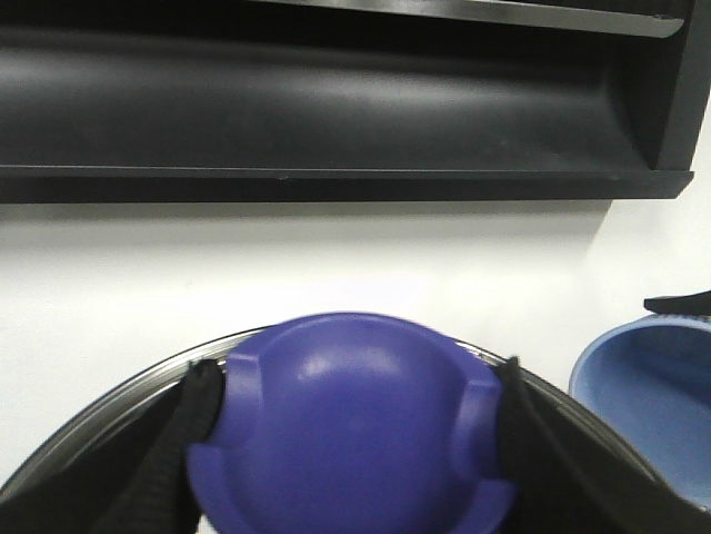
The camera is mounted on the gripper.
distance the purple-blue lid knob at pixel (x=350, y=445) to the cup at pixel (x=644, y=389) ... 20.8 cm.
proximity winner the point at (x=422, y=437) vs the black range hood at pixel (x=333, y=111) ... The point at (x=422, y=437).
the purple-blue lid knob at pixel (x=350, y=445) vs the cup at pixel (x=644, y=389) closest ... The purple-blue lid knob.
closer to viewer the point at (x=79, y=496) vs the point at (x=403, y=33) ... The point at (x=79, y=496).
camera depth of the point at (x=66, y=218) ... 38.1 cm.
nearer to lens (the point at (x=179, y=220) / the point at (x=170, y=135)) ... The point at (x=170, y=135).
true distance the black range hood at pixel (x=333, y=111) to the point at (x=79, y=496) ... 33.9 cm.
